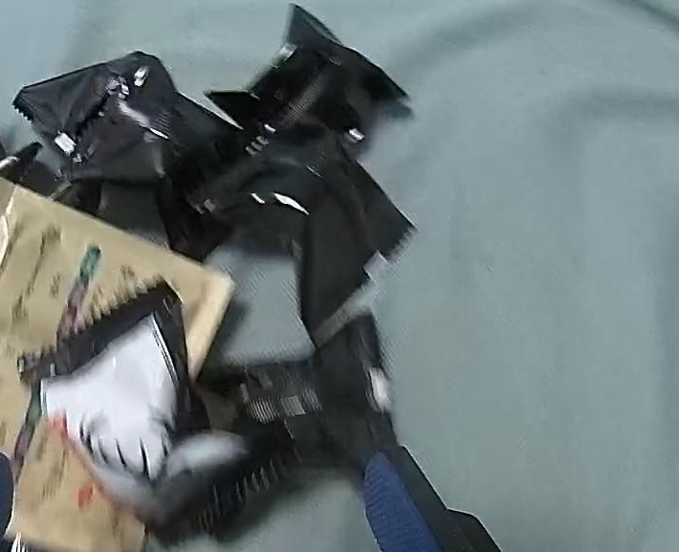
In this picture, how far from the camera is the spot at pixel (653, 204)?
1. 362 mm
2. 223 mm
2
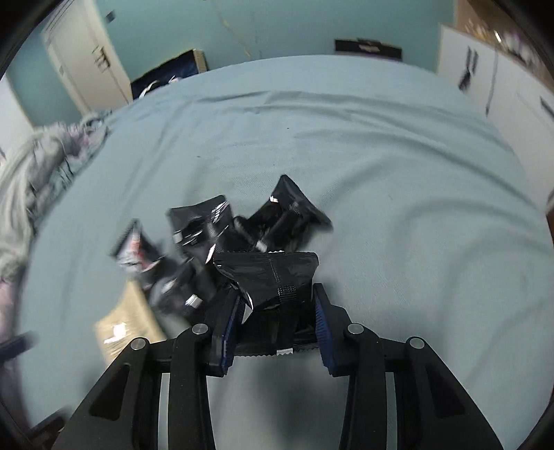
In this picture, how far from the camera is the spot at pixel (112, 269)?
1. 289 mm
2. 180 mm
2
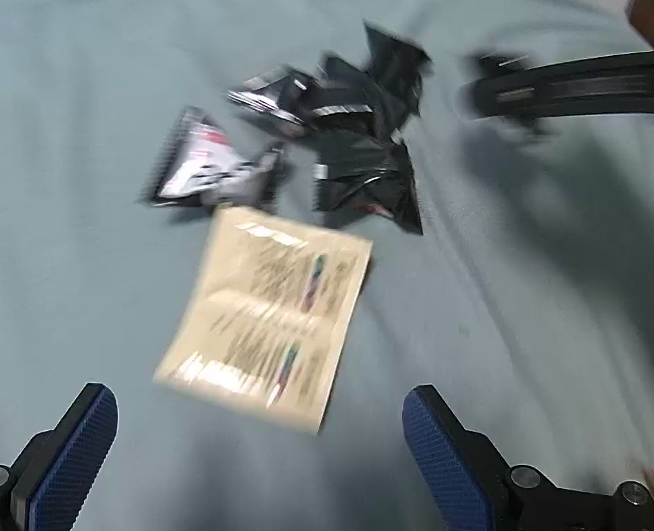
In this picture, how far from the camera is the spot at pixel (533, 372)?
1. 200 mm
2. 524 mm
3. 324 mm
1
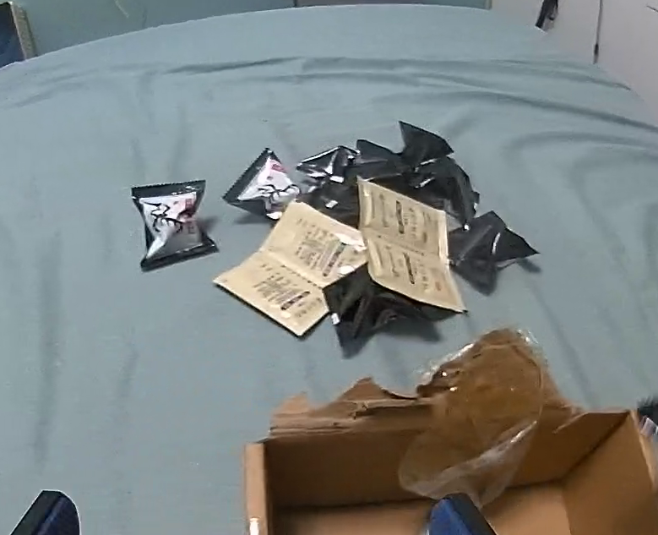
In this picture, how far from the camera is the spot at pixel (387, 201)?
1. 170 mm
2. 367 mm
2
